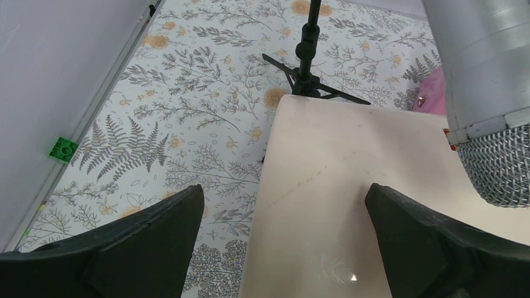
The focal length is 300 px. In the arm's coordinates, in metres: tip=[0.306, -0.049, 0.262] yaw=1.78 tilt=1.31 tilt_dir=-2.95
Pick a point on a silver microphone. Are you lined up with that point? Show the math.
Silver microphone: at (515, 79)
Going straight down, the gripper lands at: (284, 194)
Error right in the picture ≈ 0.075 m
Error up in the picture ≈ 0.021 m
Picture right, in the arm's axes = (cos(yaw), sin(yaw)) = (cos(1.78), sin(1.78)) = (-0.208, 0.978)
Picture up, in the arm's axes = (-sin(yaw), cos(yaw)) = (-0.978, -0.208)
Move = error right × picture right + error up × picture up = 0.075 × (-0.208, 0.978) + 0.021 × (-0.978, -0.208) = (-0.036, 0.069) m
New position = tip + move = (0.306, -0.049) + (-0.036, 0.069) = (0.270, 0.020) m
Distance to move = √((-0.036)² + 0.069²) = 0.078 m
Lined up (within 0.02 m)? 0.078 ≥ 0.02, so no
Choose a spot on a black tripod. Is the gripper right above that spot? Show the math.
Black tripod: at (306, 84)
Going straight down, the gripper lands at: (284, 194)
Error right in the picture ≈ 0.036 m
Error up in the picture ≈ 0.205 m
Picture right, in the arm's axes = (cos(yaw), sin(yaw)) = (cos(1.78), sin(1.78)) = (-0.208, 0.978)
Picture up, in the arm's axes = (-sin(yaw), cos(yaw)) = (-0.978, -0.208)
Move = error right × picture right + error up × picture up = 0.036 × (-0.208, 0.978) + 0.205 × (-0.978, -0.208) = (-0.208, -0.007) m
New position = tip + move = (0.306, -0.049) + (-0.208, -0.007) = (0.098, -0.056) m
Distance to move = √((-0.208)² + (-0.007)²) = 0.208 m
Lined up (within 0.02 m)? 0.208 ≥ 0.02, so no
